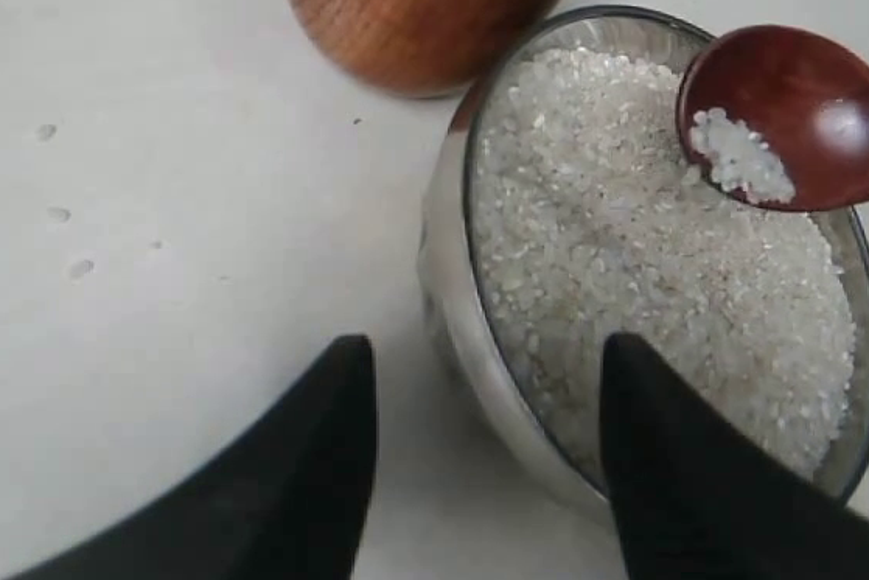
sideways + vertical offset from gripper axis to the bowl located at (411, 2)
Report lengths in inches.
Left: 0.7 inches; up: 1.9 inches
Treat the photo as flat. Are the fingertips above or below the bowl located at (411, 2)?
Below
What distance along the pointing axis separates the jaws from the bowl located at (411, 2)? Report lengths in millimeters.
Roughly 88 millimeters
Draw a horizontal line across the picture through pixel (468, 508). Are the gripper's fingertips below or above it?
Above
